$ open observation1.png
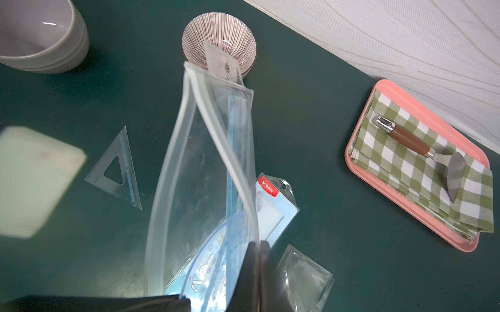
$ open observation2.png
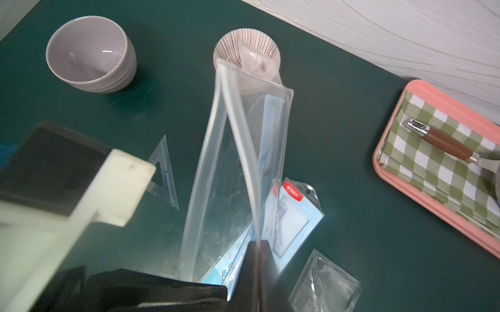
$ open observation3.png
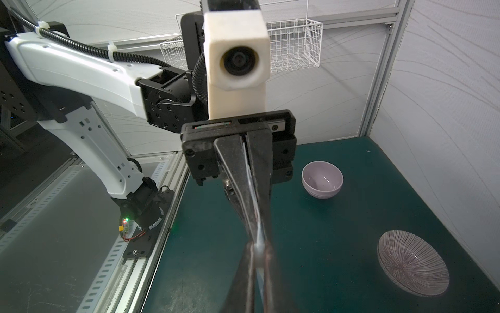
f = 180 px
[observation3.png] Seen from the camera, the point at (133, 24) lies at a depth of 20.4 in.
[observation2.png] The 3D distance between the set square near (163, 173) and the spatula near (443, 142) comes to 19.8 in.
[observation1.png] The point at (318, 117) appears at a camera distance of 13.5 in.
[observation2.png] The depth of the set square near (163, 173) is 11.7 in.
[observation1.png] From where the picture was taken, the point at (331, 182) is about 12.5 in away.
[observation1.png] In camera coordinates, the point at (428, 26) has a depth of 11.5 in.
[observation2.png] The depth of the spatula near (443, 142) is 12.6 in.
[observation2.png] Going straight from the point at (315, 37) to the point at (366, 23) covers 3.9 in.
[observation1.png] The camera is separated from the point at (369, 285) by 11.4 in.
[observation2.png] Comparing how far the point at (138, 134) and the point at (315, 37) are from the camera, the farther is the point at (315, 37).
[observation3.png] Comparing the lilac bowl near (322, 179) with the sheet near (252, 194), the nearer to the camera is the sheet.
